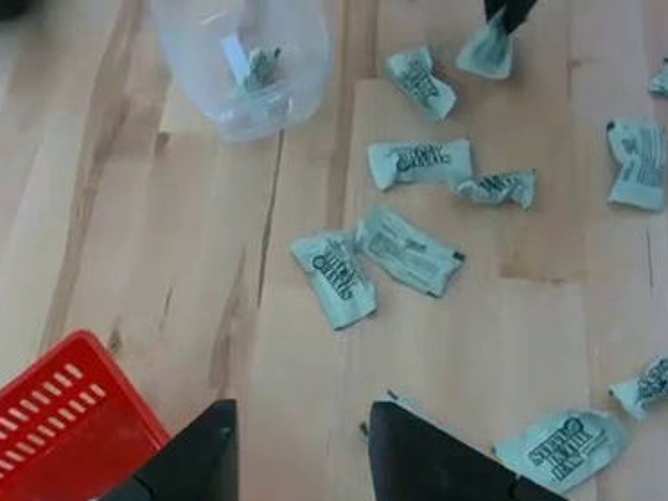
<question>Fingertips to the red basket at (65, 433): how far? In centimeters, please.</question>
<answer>Around 24.6 cm.</answer>
